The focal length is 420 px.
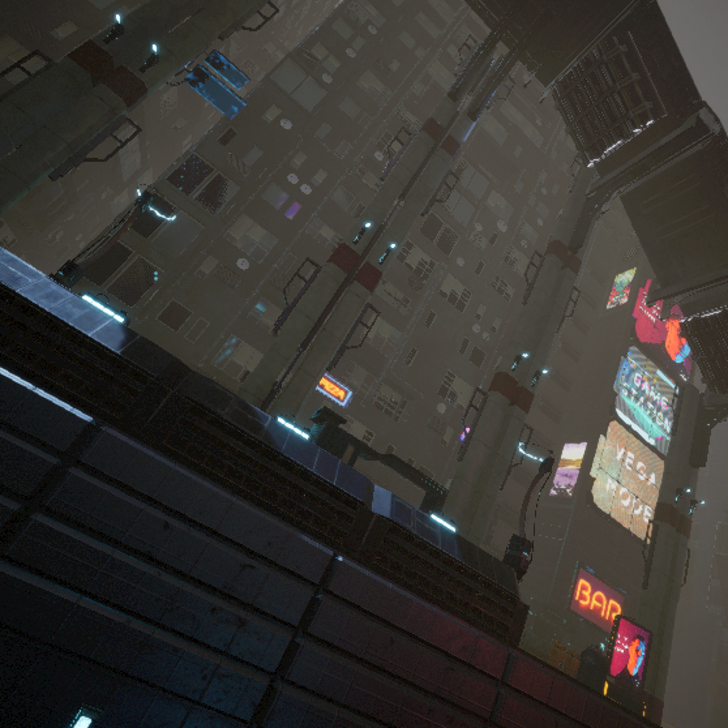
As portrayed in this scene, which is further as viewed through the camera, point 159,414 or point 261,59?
point 261,59

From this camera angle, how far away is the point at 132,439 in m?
9.14

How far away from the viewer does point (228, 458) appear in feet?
32.6

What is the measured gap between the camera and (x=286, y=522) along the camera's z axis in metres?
10.0

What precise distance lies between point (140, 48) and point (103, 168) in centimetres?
1441

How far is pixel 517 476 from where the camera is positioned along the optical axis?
30.0 metres

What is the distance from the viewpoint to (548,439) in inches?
1241

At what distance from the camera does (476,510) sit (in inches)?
667

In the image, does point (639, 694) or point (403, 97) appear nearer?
point (639, 694)

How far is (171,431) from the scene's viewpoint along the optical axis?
9.59 meters

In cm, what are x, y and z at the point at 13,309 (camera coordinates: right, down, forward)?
(-728, -111, 894)

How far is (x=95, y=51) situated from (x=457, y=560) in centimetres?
2020

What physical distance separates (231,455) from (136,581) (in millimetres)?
3018

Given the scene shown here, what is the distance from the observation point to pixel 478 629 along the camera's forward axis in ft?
37.7

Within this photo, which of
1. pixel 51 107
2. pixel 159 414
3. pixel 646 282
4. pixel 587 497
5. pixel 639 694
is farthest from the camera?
pixel 646 282

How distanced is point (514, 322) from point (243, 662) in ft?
82.9

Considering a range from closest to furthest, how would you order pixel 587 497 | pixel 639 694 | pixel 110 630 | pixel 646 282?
pixel 110 630
pixel 639 694
pixel 587 497
pixel 646 282

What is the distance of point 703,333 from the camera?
847 inches

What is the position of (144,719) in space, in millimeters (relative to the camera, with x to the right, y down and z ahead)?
(-4216, 6849, 8004)

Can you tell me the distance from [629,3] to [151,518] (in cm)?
2867

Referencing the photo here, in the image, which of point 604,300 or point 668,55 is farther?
point 604,300

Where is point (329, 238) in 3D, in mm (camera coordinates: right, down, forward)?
(-1994, -7386, 24858)

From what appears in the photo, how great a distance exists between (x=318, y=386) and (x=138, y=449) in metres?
13.9
